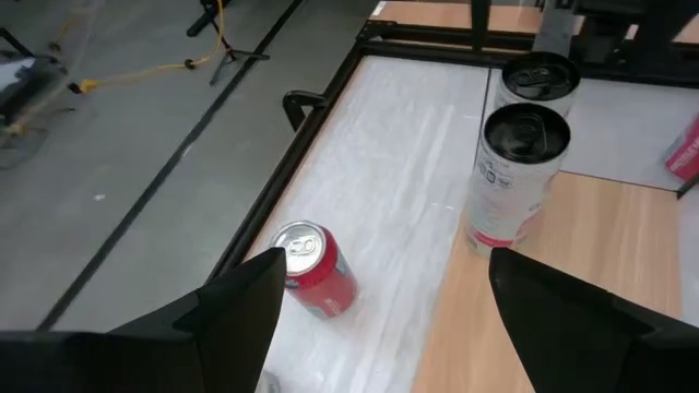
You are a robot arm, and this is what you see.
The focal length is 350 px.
How far is the red can @ (318, 268) to the spot at (114, 253)? -> 172.9 cm
How far is the spot at (116, 67) to the spot at (518, 35)? -> 296.9 cm
How far is the spot at (193, 229) to the spot at (654, 157)? -> 163.4 cm
How far is the spot at (261, 25) to the spot at (370, 124)? -> 234.4 cm
